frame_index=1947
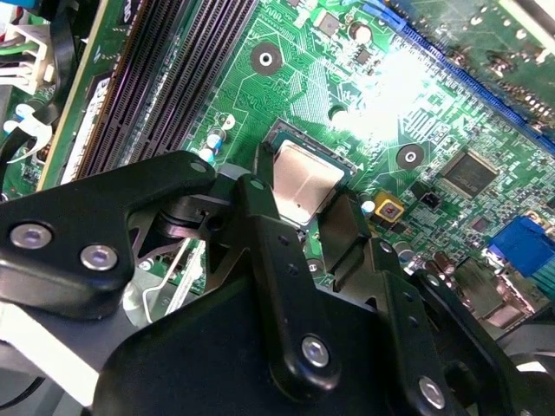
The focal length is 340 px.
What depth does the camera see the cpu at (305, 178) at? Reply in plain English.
In camera coordinates, the cpu at (305, 178) has a depth of 14.9 centimeters.

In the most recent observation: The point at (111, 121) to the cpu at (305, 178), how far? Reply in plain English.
From the point at (111, 121) to the cpu at (305, 178) it is 8.2 centimeters.

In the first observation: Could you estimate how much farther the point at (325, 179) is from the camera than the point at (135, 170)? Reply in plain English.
From the viewpoint, the point at (325, 179) is farther than the point at (135, 170) by approximately 5.6 centimeters.

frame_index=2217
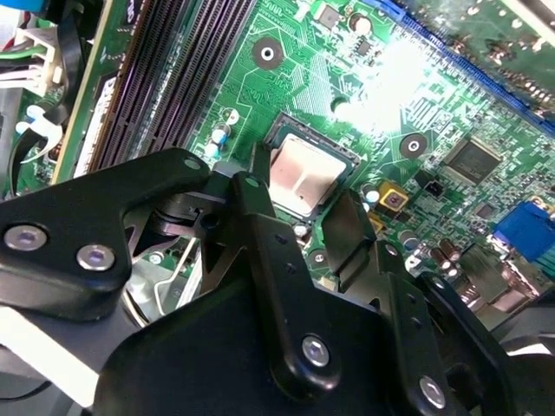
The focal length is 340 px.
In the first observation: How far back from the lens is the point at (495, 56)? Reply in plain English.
As far as I can tell, the point at (495, 56) is 8.5 centimeters from the camera.

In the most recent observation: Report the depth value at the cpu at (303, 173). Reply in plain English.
Looking through the camera, the cpu at (303, 173) is about 15.2 centimeters away.

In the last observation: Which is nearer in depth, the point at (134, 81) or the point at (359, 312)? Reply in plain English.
Of the point at (134, 81) and the point at (359, 312), the camera is closer to the point at (359, 312).

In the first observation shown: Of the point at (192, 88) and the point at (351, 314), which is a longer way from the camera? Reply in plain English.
Given the point at (192, 88) and the point at (351, 314), the farther one from the lens is the point at (192, 88).

